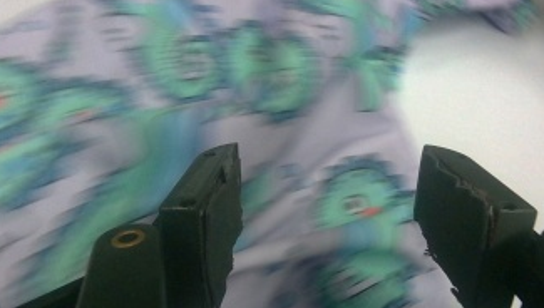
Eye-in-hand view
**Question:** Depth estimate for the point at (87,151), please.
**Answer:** 17.0 cm

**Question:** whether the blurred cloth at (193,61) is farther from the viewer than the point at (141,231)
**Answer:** yes

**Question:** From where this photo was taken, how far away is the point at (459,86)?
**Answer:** 21.4 cm

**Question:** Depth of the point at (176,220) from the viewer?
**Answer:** 7.3 cm

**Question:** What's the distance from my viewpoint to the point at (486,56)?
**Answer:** 23.1 cm

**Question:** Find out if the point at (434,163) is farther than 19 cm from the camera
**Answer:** no

